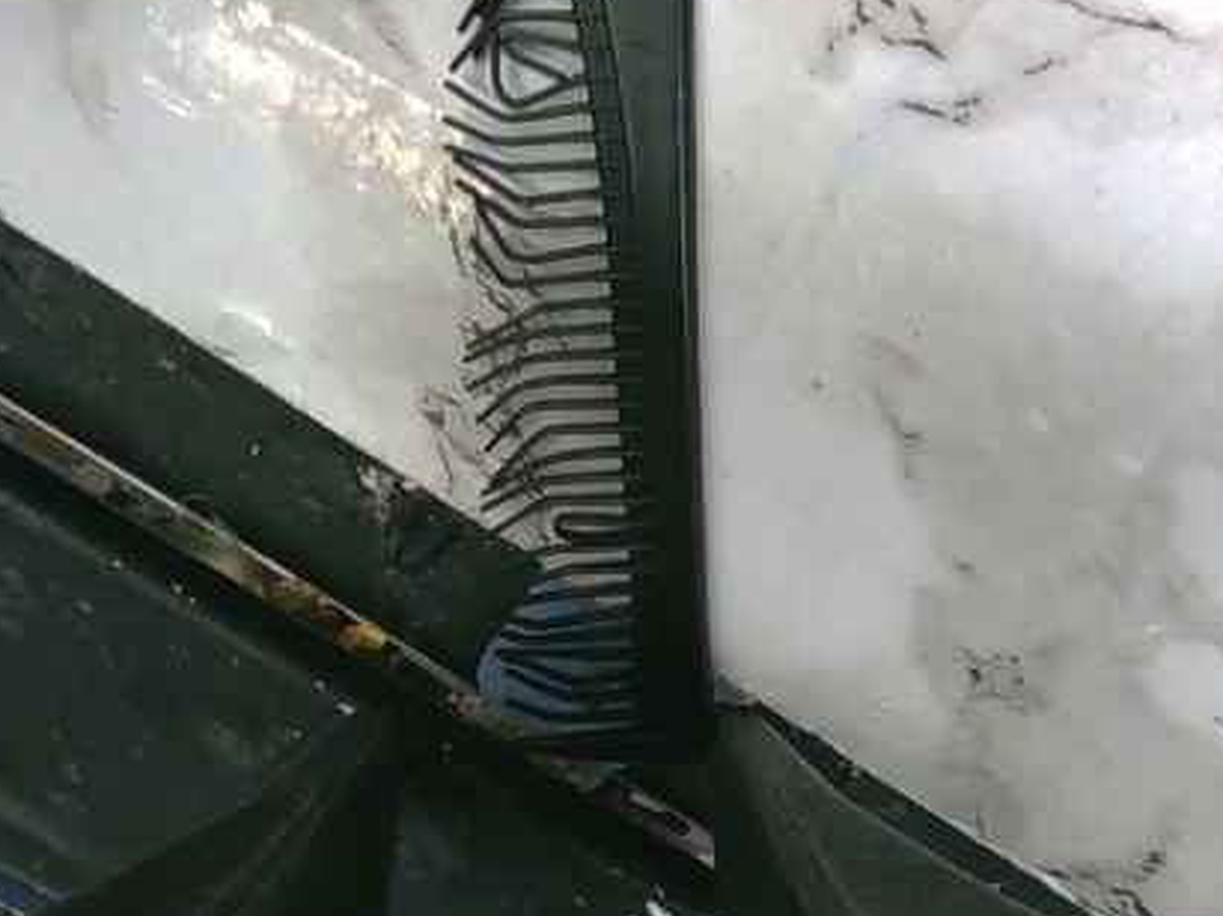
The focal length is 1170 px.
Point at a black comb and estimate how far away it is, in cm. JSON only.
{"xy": [611, 307], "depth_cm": 12.2}
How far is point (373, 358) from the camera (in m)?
0.13
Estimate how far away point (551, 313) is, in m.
0.12
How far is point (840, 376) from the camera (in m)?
0.12
